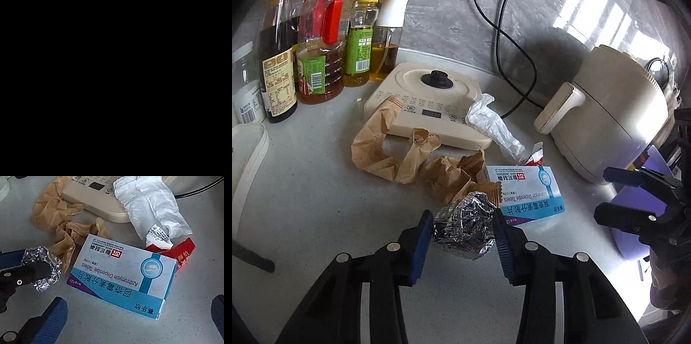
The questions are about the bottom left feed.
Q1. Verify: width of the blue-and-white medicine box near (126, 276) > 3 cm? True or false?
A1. True

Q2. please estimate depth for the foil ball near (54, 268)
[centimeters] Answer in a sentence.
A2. Seen from the camera, the foil ball near (54, 268) lies at a depth of 19.0 cm.

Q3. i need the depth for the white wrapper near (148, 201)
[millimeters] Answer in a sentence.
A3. Along the camera's viewing axis, the white wrapper near (148, 201) is 240 mm out.

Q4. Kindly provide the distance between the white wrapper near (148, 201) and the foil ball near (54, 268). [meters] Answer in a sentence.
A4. The estimated distance from the foil ball near (54, 268) to the white wrapper near (148, 201) is 0.139 m.

